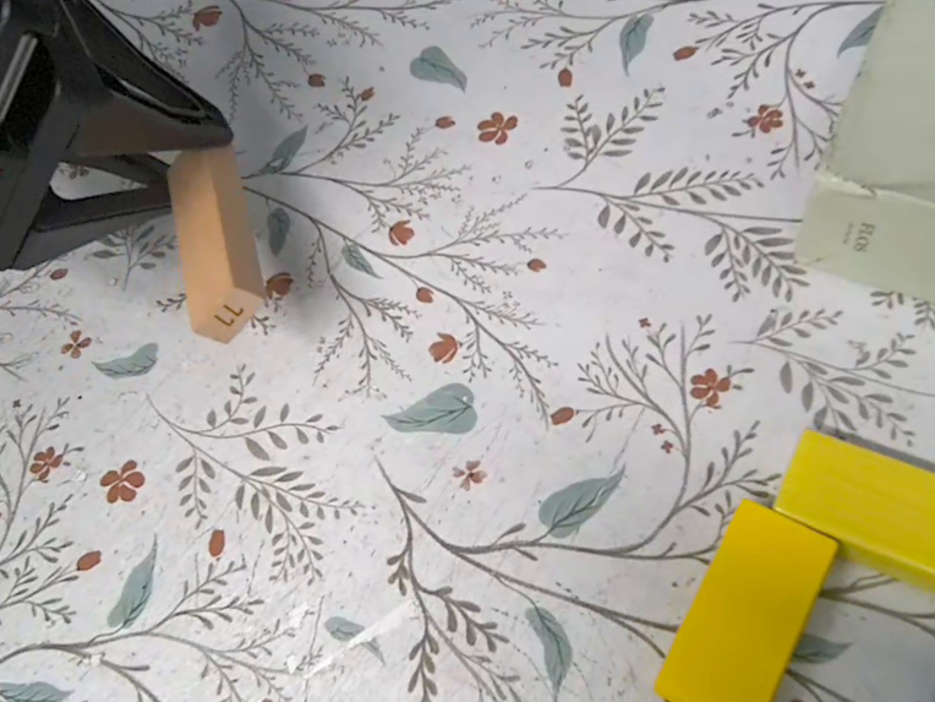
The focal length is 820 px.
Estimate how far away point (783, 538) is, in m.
0.244
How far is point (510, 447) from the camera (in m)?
0.288
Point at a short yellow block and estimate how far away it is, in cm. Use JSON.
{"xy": [738, 634], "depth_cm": 23.6}
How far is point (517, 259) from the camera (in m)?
0.319
